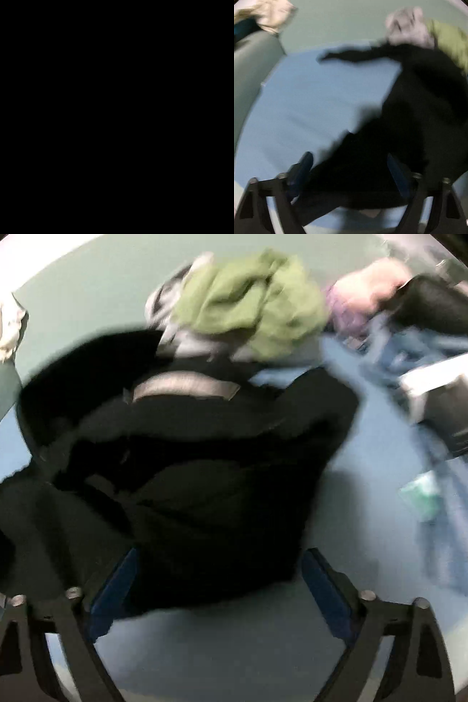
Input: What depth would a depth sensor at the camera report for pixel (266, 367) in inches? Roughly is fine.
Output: Pixel (266, 367) appears at a camera distance of 11 in.
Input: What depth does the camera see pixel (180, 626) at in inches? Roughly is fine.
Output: In camera coordinates, pixel (180, 626) has a depth of 4 in.
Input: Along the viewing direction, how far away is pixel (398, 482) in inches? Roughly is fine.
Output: Pixel (398, 482) sits 6 in from the camera.
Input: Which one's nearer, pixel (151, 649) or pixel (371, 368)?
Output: Of pixel (151, 649) and pixel (371, 368), nearest the camera position is pixel (151, 649).
